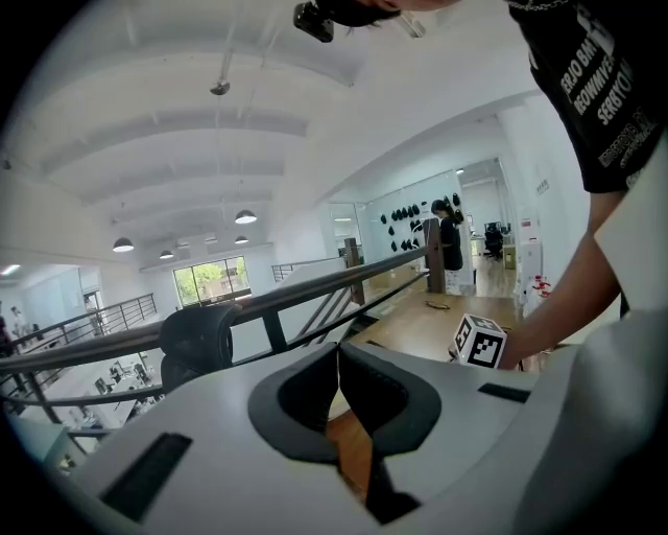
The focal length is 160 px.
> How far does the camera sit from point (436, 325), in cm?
59.1 cm
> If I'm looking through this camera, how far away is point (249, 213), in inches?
129.0 in
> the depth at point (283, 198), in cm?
421.1 cm
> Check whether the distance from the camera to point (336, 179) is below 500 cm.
yes
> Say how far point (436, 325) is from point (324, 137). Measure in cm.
311.8 cm
